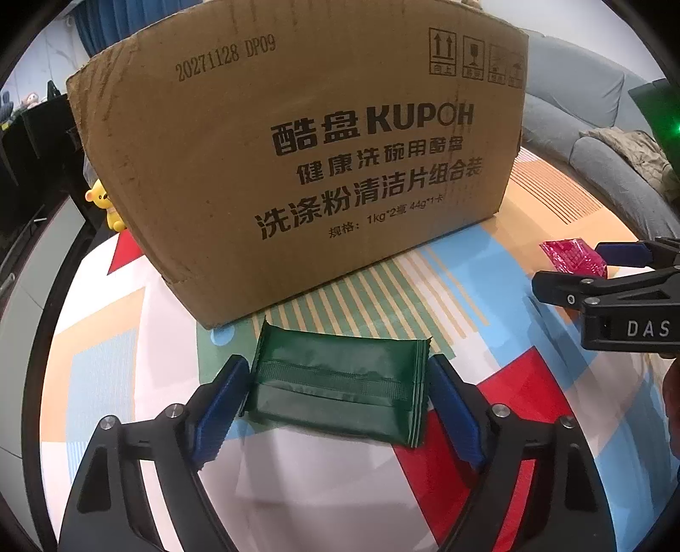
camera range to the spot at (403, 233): 149 mm
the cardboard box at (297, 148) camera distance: 87 mm
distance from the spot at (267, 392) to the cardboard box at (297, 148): 104 mm
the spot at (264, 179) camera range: 91 mm
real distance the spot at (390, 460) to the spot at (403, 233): 121 mm
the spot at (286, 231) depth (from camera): 113 mm
